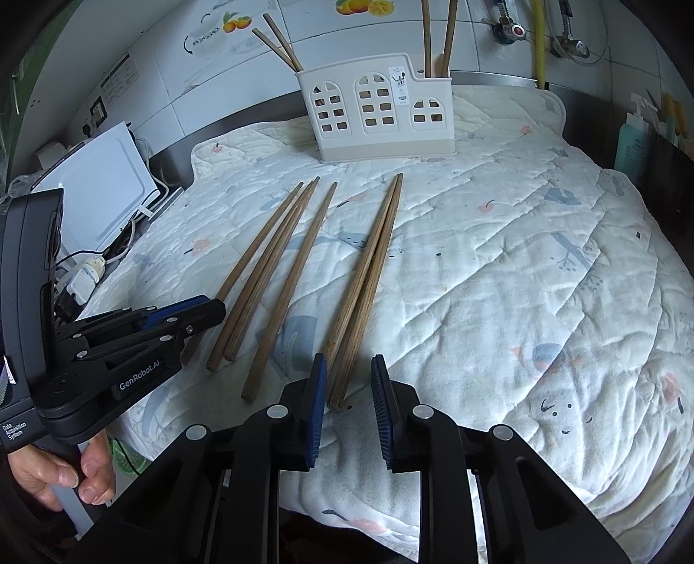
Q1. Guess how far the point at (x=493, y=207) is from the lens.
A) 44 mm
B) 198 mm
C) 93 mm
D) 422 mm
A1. B)

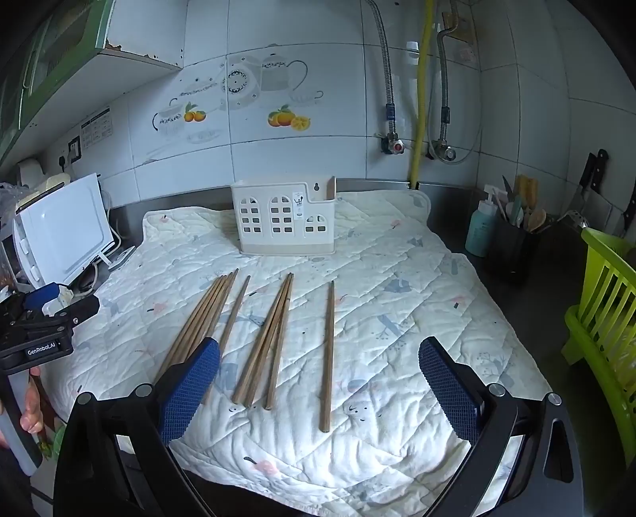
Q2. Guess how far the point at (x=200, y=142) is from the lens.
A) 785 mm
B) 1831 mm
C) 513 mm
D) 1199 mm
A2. C)

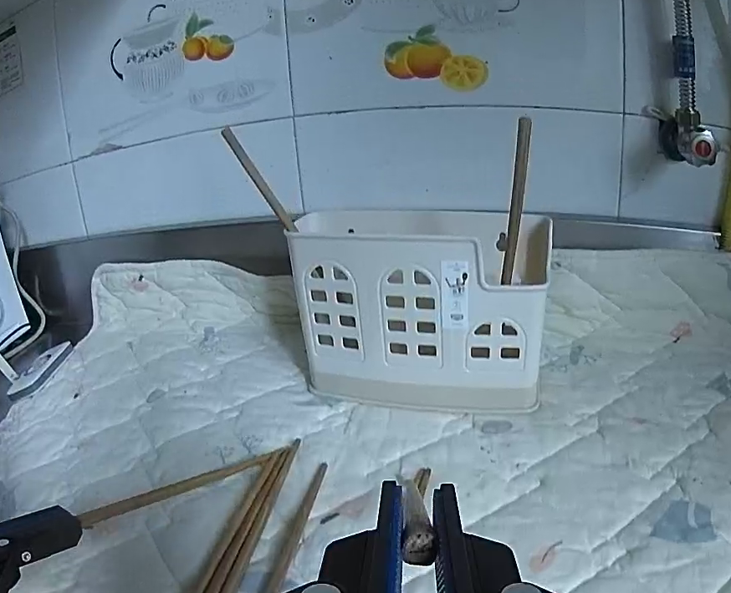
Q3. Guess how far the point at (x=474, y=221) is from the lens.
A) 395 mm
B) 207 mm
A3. A)

